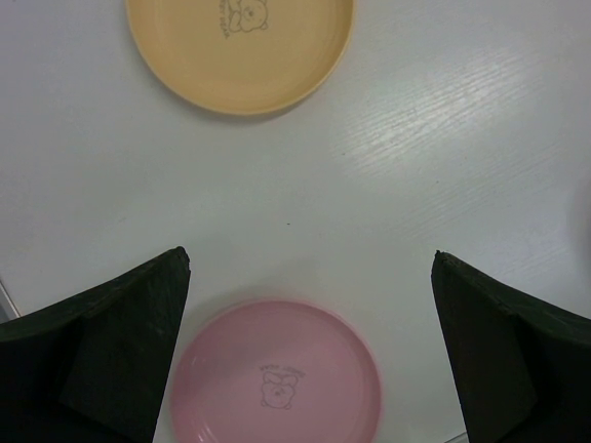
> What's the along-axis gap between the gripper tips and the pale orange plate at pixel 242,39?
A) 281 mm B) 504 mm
A) 281 mm
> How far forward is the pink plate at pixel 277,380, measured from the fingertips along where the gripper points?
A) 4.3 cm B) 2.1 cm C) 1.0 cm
A) 4.3 cm
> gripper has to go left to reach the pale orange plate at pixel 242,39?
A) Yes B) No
A) Yes
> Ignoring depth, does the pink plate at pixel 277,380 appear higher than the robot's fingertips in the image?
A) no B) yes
A) no
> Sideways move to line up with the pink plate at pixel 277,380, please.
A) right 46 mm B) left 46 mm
B) left 46 mm
